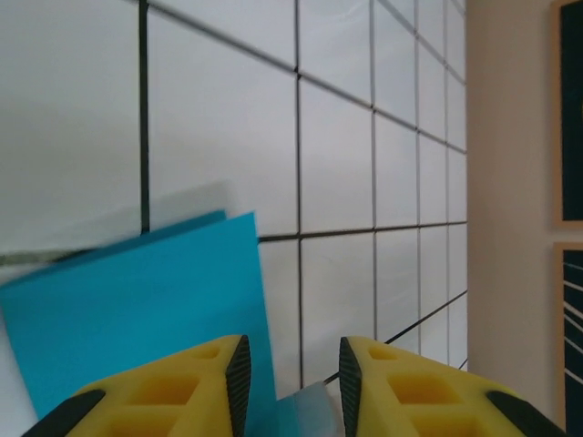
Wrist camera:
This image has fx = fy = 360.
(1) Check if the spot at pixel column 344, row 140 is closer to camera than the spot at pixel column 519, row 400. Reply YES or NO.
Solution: NO.
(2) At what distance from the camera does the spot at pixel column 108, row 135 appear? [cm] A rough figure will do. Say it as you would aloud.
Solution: Thirteen centimetres.
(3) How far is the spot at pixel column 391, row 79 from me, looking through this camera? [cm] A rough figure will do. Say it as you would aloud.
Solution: Thirty-three centimetres.
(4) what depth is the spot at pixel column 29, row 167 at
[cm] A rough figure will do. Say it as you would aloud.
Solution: Twelve centimetres.
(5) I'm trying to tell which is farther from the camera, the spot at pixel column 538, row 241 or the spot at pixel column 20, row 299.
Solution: The spot at pixel column 538, row 241.
